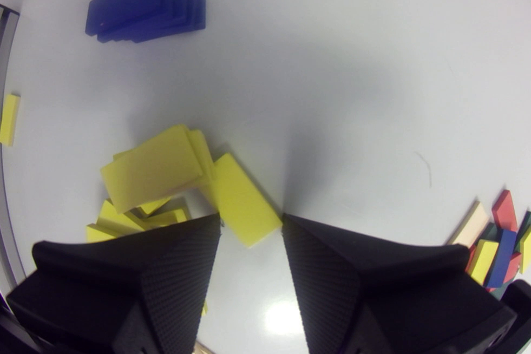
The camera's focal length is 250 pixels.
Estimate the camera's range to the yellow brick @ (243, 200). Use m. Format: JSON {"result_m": 0.111}
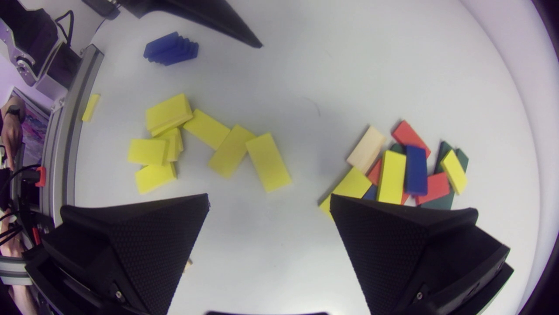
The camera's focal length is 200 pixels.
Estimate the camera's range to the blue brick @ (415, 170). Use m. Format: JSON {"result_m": 0.129}
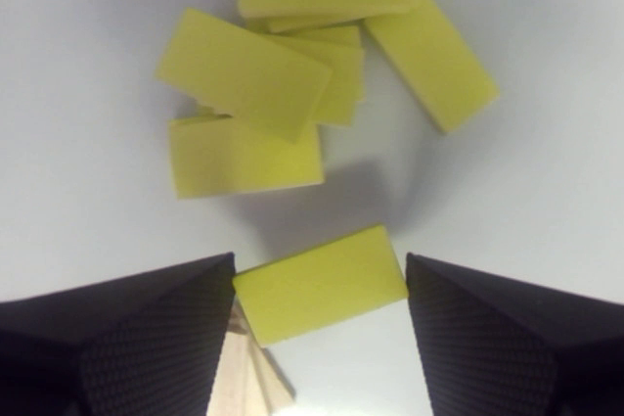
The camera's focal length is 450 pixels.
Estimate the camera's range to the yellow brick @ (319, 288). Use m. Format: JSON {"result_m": 0.130}
